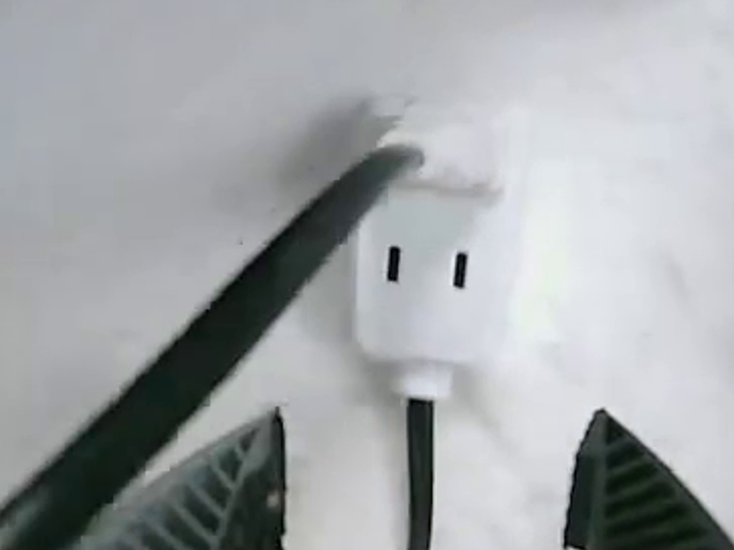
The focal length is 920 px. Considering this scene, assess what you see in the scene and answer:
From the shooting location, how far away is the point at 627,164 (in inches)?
6.44

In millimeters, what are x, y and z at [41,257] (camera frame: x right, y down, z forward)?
(-63, -3, 176)

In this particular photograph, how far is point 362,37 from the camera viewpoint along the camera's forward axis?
0.546 feet

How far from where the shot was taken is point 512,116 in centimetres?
16.3

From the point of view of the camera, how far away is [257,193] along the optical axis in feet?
0.561

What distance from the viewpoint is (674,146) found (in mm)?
163

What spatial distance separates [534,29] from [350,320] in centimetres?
6.2

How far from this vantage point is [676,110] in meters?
0.162

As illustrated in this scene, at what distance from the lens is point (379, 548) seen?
181 mm

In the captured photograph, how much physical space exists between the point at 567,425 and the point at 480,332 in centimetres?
2.4

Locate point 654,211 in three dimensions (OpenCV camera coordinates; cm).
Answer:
(5.0, -1.1, 16.4)

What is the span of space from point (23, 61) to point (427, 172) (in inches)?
3.19

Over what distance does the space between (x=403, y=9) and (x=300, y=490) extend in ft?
0.308

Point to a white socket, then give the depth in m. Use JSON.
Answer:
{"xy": [423, 280], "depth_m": 0.167}

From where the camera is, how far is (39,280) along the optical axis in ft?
0.581
